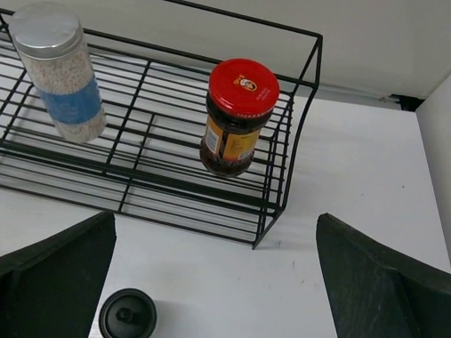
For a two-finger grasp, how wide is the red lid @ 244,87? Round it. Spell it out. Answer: six centimetres
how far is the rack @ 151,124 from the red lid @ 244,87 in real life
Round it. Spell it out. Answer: thirty-two centimetres
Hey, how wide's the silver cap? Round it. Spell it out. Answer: six centimetres
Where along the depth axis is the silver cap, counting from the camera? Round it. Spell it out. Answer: thirty centimetres
